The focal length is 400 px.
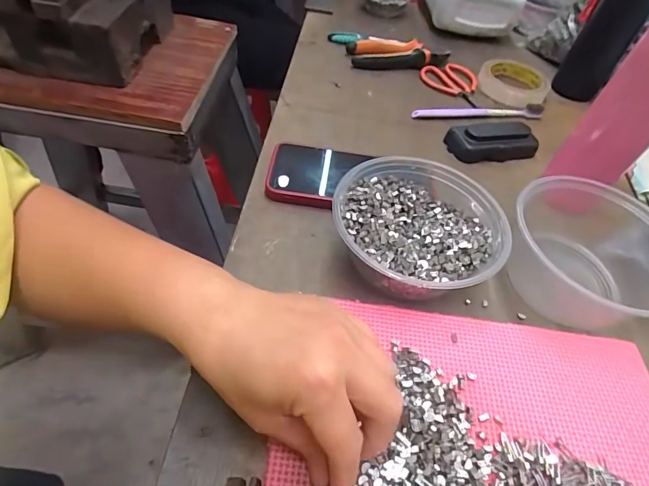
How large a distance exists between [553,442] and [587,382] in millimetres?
59

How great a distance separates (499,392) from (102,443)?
2.971 feet

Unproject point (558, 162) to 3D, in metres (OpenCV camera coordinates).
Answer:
(0.242, -0.083, 0.409)

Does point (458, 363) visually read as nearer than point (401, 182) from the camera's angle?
Yes

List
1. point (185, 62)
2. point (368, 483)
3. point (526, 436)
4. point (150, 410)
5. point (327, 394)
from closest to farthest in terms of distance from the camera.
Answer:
point (327, 394) → point (368, 483) → point (526, 436) → point (185, 62) → point (150, 410)

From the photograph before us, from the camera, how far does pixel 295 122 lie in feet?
1.546

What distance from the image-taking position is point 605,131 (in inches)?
14.52

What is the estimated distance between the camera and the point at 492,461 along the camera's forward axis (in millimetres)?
239

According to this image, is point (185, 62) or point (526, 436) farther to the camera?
point (185, 62)

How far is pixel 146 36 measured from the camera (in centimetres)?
55.4

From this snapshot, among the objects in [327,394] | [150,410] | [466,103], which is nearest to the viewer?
[327,394]

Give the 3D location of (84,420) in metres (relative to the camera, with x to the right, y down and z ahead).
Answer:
(-0.527, 0.392, 0.871)

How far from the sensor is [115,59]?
1.582 feet

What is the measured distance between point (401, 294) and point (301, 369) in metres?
0.145

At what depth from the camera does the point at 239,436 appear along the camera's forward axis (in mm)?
251

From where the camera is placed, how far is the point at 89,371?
3.002 feet

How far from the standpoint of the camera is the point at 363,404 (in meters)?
0.200

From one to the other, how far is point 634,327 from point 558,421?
13.3 centimetres

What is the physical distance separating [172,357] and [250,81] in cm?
69.4

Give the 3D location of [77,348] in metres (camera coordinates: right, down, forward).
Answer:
(-0.591, 0.252, 0.947)

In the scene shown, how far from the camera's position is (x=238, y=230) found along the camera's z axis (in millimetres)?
350

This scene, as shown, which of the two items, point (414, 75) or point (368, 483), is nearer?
point (368, 483)

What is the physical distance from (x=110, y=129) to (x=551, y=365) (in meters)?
0.553
